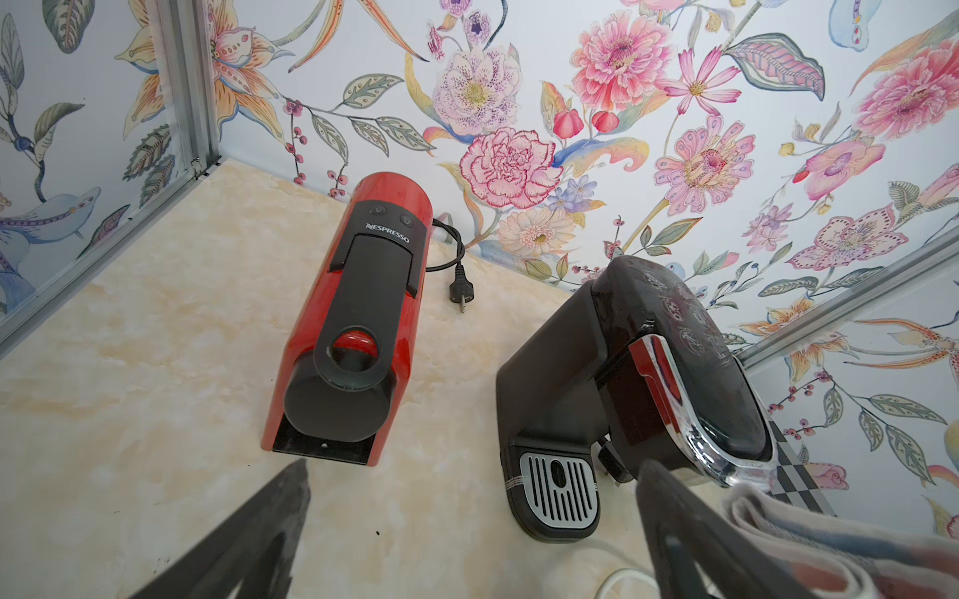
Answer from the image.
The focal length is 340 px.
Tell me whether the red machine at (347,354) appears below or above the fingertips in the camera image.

Above.

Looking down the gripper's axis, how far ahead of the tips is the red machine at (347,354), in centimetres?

About 9.3 centimetres.

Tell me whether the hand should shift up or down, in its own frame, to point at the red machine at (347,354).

Down.

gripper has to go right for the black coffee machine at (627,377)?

Yes.

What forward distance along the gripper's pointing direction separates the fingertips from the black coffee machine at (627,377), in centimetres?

About 15.6 centimetres.

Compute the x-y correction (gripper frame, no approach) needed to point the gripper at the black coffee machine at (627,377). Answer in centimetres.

12.7 centimetres right, 9.7 centimetres down.

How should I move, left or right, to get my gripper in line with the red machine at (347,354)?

Left.

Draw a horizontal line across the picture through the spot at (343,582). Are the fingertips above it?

Yes.

